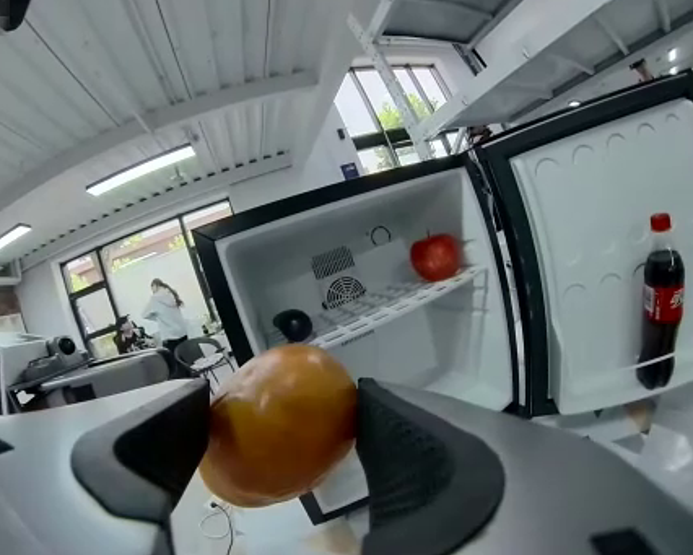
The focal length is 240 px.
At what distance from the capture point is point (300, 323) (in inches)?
12.35

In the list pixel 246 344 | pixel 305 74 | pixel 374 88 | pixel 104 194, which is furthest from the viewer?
pixel 374 88

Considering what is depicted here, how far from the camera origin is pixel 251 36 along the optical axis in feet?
4.036

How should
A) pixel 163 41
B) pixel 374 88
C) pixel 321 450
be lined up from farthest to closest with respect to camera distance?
pixel 374 88 > pixel 163 41 > pixel 321 450

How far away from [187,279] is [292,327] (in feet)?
12.865

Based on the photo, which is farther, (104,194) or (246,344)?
(104,194)

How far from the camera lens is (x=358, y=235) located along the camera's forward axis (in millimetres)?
512

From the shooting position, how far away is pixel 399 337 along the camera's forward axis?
1.824 feet

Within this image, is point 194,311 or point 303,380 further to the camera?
point 194,311

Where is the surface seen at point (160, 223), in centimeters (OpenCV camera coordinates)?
(-294.6, -84.6, 313.3)

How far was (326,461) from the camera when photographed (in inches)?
4.00

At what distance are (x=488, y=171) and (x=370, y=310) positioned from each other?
264 mm

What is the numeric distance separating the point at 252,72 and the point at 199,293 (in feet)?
10.602

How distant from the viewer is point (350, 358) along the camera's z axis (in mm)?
521

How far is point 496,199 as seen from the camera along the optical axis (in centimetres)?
33.3

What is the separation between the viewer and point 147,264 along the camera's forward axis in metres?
3.111

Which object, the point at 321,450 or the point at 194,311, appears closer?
the point at 321,450

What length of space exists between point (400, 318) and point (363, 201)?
33.2 centimetres

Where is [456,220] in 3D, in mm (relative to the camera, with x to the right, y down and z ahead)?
(184, -90, 402)

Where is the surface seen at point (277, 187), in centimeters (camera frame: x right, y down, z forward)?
(-103.2, -139.2, 353.4)

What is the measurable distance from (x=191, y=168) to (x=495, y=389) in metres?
3.641

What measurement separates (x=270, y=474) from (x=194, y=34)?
6.927 ft

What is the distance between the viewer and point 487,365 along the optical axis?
0.443 meters
